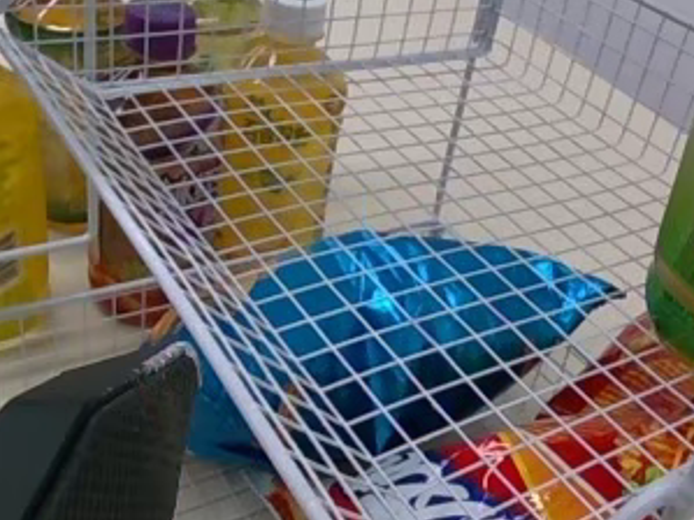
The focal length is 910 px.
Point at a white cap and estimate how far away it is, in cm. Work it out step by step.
Pixel: (293, 15)
Edges: (263, 7), (325, 15)
Size in pixels = √((325 − 263)² + (15 − 7)²) = 63 px
True size ≈ 2.7 cm
Distance = focal length × true size ÷ size in pixels = 910 × 2.7 ÷ 63 = 39.0 cm
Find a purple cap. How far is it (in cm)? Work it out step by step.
Pixel: (161, 26)
Edges: (124, 31), (193, 31)
Size in pixels = 193 − 124 = 69 px
True size ≈ 2.5 cm
Distance = focal length × true size ÷ size in pixels = 910 × 2.5 ÷ 69 = 33.0 cm
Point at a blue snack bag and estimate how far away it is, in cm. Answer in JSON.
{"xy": [402, 307], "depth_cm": 31.5}
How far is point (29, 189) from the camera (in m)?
0.369
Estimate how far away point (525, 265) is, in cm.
33.9
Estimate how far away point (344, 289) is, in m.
0.313
